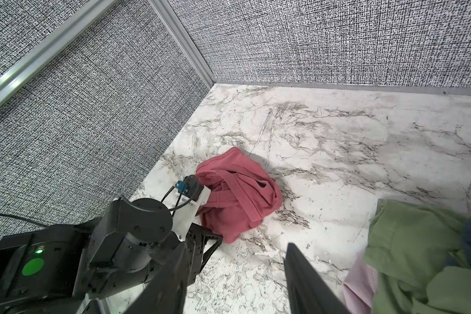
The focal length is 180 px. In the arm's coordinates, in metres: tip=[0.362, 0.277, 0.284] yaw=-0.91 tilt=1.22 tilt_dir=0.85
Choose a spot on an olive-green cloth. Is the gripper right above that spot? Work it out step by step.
Olive-green cloth: at (408, 247)
Where the gripper would land: (317, 294)
Error right in the picture ≈ 0.121 m
Error up in the picture ≈ 0.032 m
Picture right, in the arm's axes = (cos(yaw), sin(yaw)) = (cos(-0.91), sin(-0.91)) = (0.614, -0.790)
Picture up, in the arm's axes = (-sin(yaw), cos(yaw)) = (0.790, 0.614)
Move = error right × picture right + error up × picture up = 0.121 × (0.614, -0.790) + 0.032 × (0.790, 0.614) = (0.100, -0.076) m
New position = tip + move = (0.362, 0.277) + (0.100, -0.076) = (0.462, 0.201) m
Length of the move = √(0.100² + (-0.076)²) = 0.126 m
Lined up (within 0.02 m)? 0.126 ≥ 0.02, so no
